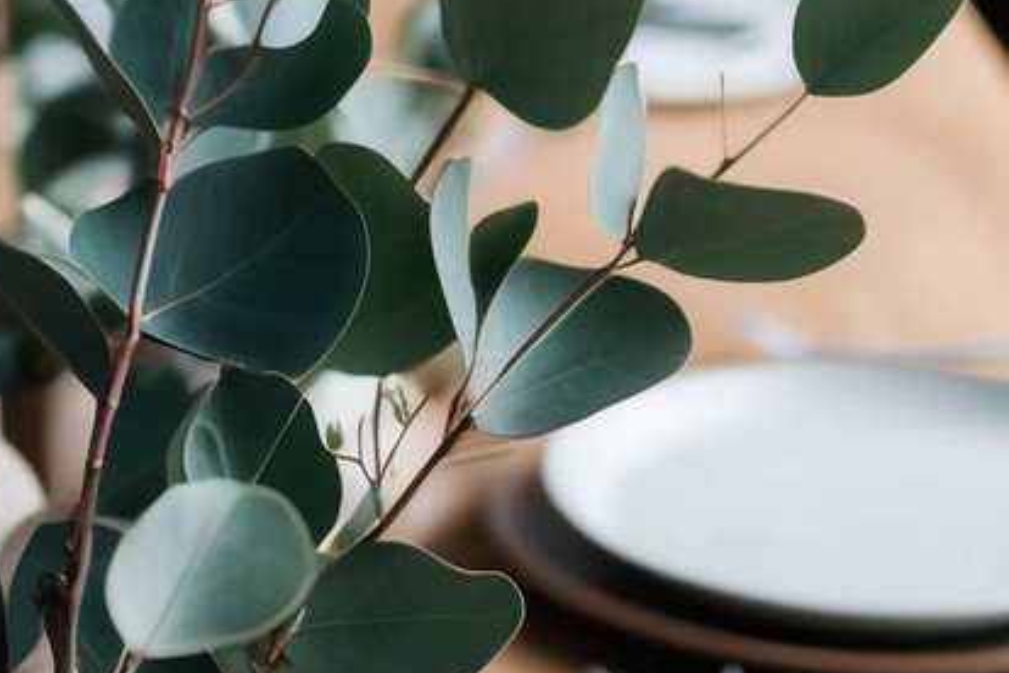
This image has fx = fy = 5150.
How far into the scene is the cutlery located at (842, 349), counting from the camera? 6.5 feet.
